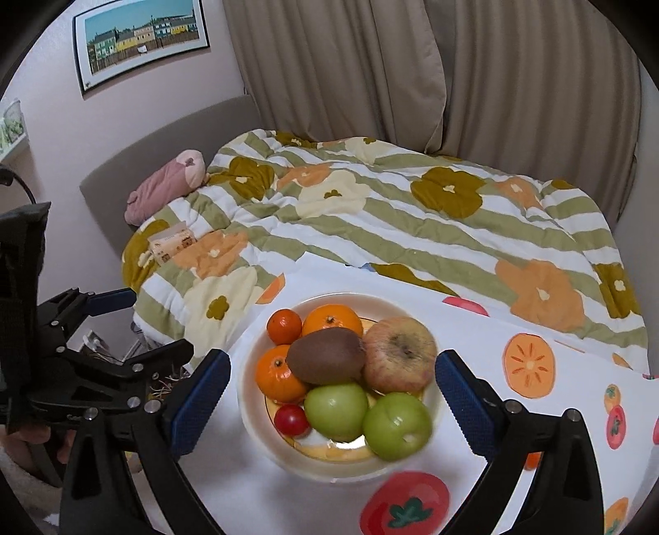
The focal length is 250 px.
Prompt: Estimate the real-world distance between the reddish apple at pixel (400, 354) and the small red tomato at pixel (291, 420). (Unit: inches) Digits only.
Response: 4.3

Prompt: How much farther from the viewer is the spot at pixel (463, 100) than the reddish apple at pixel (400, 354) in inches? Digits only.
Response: 22.0

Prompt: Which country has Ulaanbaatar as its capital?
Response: Ulaanbaatar is the capital of Mongolia.

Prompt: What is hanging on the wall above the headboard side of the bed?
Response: A framed picture of a row of colourful houses hangs on the wall.

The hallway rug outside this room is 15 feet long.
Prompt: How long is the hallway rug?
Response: 15 feet

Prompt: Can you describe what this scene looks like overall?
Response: A bowl of mixed fruit sits on a white, fruit-patterned covering in a bedroom, with dark gripper jaws on either side of it. Behind it is a bed with a striped, flowery cover, and beige curtains hang at the back.

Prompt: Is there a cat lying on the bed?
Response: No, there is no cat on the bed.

